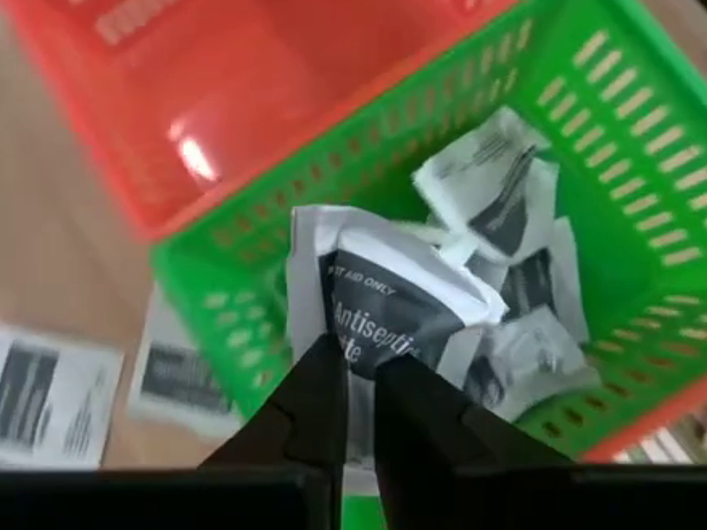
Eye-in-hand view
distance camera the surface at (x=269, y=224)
6.8 inches

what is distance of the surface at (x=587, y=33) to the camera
6.3 inches

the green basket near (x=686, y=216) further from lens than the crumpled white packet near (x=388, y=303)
yes

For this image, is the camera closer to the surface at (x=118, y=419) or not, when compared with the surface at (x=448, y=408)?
no

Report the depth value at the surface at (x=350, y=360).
3.8 inches

